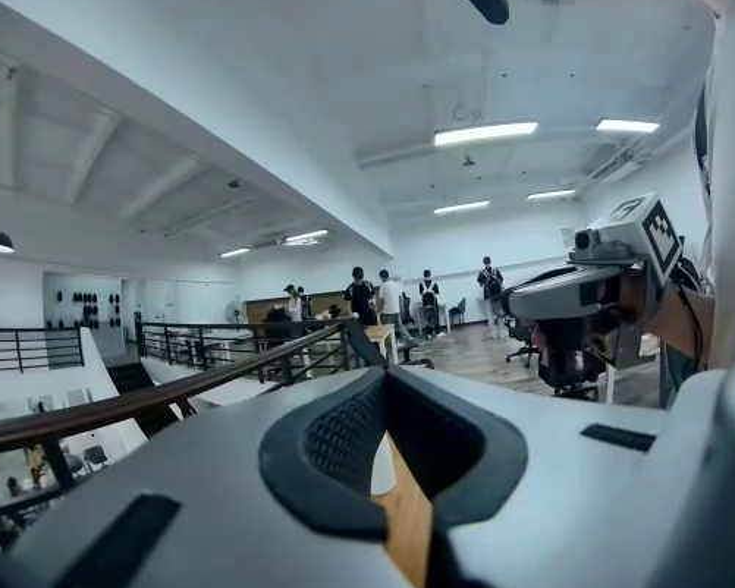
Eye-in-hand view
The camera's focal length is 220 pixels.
### The spot at column 260, row 255 or the spot at column 217, row 135, which one's closer?
The spot at column 217, row 135.

### How much distance separates the camera from the spot at column 380, row 195?
519 centimetres.

### Looking at this photo, would you say the spot at column 547, row 173 is nearer to the camera than the spot at column 506, row 140? Yes or no?
No.

